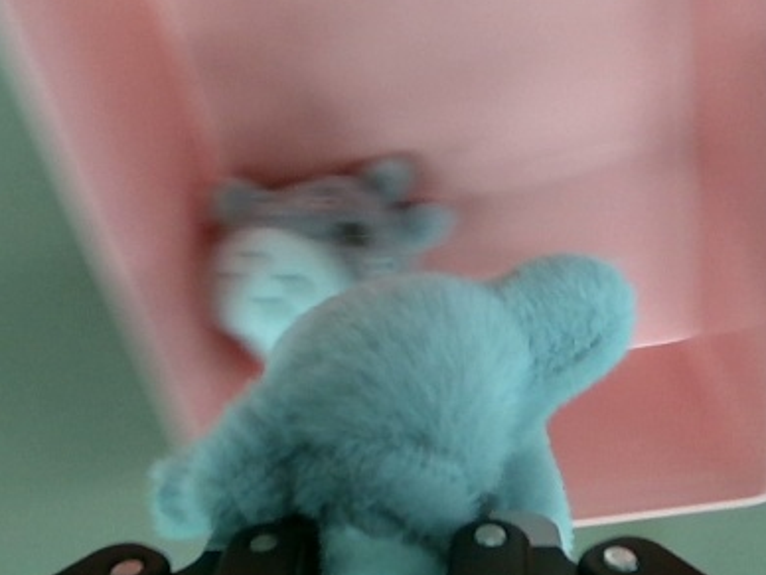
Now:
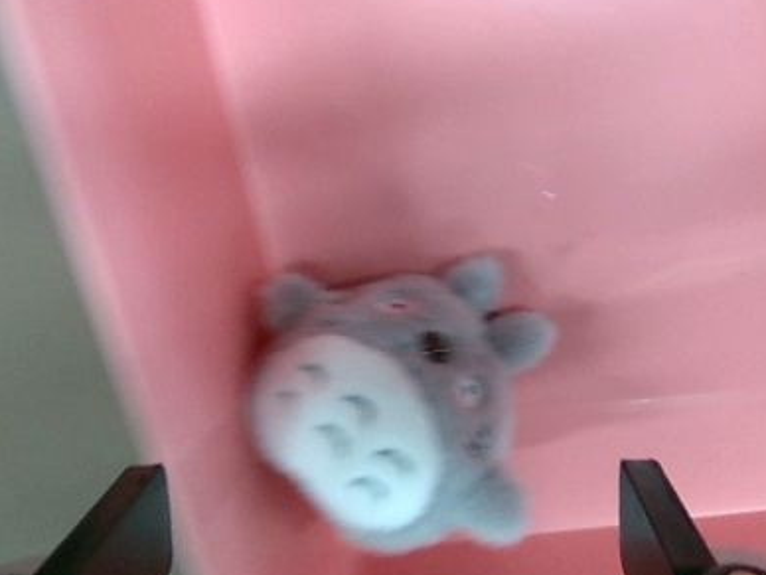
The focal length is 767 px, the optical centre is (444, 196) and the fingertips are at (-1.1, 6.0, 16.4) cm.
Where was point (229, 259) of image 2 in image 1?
[181, 165]
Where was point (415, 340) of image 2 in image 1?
[338, 229]
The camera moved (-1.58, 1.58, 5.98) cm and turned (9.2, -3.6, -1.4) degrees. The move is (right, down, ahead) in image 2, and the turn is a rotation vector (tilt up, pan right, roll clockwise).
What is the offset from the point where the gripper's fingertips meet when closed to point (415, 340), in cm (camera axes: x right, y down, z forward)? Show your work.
Same point in image 1: (338, 229)
Lens distortion: small
Corrected for the turn = (338, 229) rotated by (-9.2, 3.6, 1.4) degrees = (383, 352)
Shift in x = 383 - 415 = -32 px
Pixels from centre = 383 - 444 = -61 px
Depth = (focal length · move right - pixels from centre · move ahead) / shift = (767 · (-1.58) - (-61) · 5.98) / (-32) = (-1211.86 - (-364.78)) / (-32) = -847.08 / (-32) = 26.5 cm
Right of the camera = (x - centre x) · depth / focal length = (415 - 444) · 26.5 / 767 = -1.0 cm
Down from the camera = (y - centre y) · depth / focal length = (340 - 196) · 26.5 / 767 = 5.0 cm
Offset = (right, down, depth) - fingertips = (-1.0, 5.0, 26.5) - (-1.1, 6.0, 16.4) = (0.1, -1.0, 10.1) cm
Between the fingers? no
